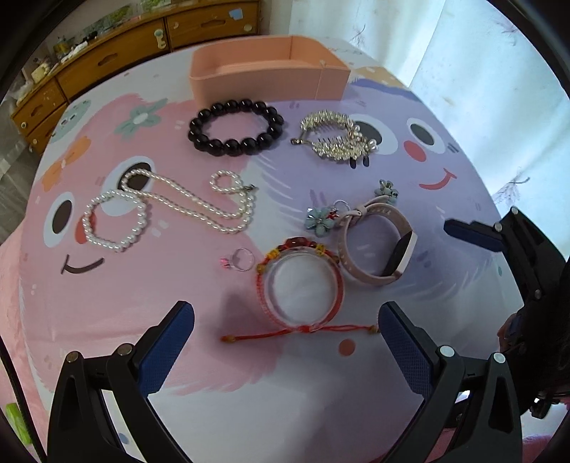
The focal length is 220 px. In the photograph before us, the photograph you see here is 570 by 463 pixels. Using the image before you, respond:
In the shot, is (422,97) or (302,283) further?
(422,97)

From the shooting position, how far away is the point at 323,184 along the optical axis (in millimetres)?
181

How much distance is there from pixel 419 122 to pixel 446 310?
0.843 feet

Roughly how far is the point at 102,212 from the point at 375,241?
0.250 metres

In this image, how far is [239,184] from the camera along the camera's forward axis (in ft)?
0.565

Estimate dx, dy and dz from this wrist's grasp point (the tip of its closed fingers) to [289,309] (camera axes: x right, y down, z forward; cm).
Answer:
(0.4, 1.2, 1.5)

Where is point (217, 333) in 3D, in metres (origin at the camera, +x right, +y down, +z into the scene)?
(-0.045, 0.063, 0.135)

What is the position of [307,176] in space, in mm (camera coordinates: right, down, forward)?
(21, -57, 182)

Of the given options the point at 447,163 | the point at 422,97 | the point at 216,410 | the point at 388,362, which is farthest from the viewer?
the point at 422,97

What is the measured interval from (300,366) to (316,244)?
0.087 m

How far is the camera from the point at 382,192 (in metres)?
0.181

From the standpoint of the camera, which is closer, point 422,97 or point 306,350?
point 306,350

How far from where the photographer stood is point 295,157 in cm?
18.9

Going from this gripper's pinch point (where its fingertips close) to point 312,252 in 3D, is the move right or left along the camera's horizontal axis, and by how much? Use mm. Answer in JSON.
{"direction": "right", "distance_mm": 21}

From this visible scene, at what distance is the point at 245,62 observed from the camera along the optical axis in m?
0.249

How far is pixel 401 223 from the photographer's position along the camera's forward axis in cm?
16.3

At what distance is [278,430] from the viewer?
0.114m

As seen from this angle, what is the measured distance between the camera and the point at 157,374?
66mm

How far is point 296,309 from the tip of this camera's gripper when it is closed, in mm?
21

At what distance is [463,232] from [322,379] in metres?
0.154

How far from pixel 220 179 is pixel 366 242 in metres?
0.130

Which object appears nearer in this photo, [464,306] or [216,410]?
[216,410]

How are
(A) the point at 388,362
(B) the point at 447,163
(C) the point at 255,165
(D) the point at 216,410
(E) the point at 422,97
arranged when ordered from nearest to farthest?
(D) the point at 216,410, (A) the point at 388,362, (C) the point at 255,165, (B) the point at 447,163, (E) the point at 422,97

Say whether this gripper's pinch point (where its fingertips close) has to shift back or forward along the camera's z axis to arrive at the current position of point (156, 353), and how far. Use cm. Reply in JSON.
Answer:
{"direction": "back", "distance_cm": 6.2}

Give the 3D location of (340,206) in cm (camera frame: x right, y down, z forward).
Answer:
(4.7, -2.9, 17.5)

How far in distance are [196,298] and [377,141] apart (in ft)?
0.765

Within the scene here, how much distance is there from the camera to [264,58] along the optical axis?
25.0 cm
